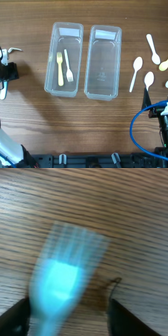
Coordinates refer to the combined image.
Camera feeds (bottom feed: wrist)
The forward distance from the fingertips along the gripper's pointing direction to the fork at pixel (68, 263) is 0.008 metres.
